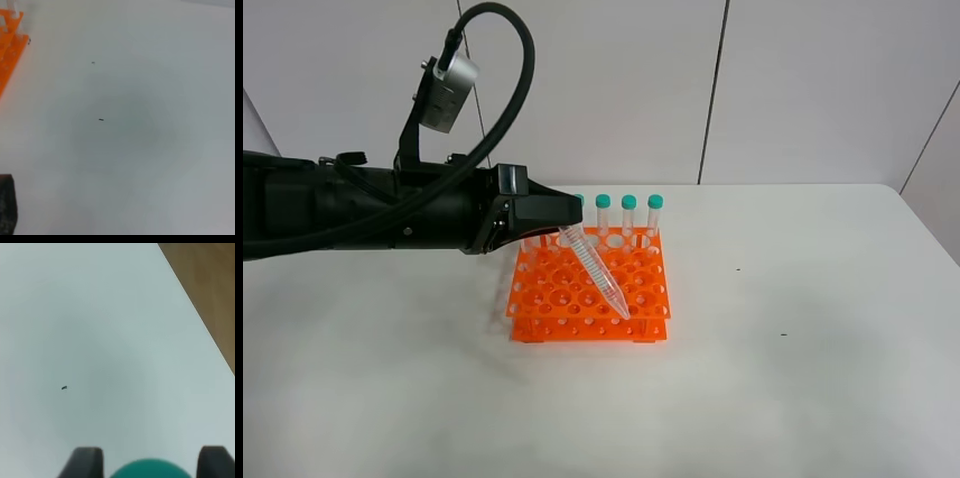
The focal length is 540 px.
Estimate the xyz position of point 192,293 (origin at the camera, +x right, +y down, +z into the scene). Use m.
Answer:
(0.343, -0.306, 2.461)

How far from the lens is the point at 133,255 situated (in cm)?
68.7

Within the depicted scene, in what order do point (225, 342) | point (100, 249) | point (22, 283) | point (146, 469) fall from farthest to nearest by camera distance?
point (225, 342) > point (100, 249) > point (22, 283) > point (146, 469)

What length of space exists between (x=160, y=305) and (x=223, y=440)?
0.603 feet

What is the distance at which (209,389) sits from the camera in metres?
0.676

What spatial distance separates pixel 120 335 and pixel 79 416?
5.28 inches

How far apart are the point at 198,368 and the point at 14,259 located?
0.913ft

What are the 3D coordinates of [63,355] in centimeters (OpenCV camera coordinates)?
(-5.0, -0.4, 50.6)

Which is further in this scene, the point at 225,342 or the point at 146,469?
the point at 225,342

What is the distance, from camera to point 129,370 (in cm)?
57.1

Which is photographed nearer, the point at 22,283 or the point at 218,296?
the point at 22,283

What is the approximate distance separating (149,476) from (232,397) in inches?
24.33

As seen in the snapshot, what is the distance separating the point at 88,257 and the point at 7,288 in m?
0.143

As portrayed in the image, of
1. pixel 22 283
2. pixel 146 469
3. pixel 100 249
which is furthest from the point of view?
pixel 100 249

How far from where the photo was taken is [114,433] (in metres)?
0.509

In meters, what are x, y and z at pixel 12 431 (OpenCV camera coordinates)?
(-0.081, 0.055, 0.424)

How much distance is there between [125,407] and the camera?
1.764 feet

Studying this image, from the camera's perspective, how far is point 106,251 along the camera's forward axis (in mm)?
643

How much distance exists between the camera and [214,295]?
2630mm

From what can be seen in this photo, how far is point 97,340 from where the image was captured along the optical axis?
1.819 ft

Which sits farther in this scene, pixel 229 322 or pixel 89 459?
pixel 229 322

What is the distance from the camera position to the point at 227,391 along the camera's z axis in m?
0.706

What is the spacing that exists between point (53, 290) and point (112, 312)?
85 millimetres
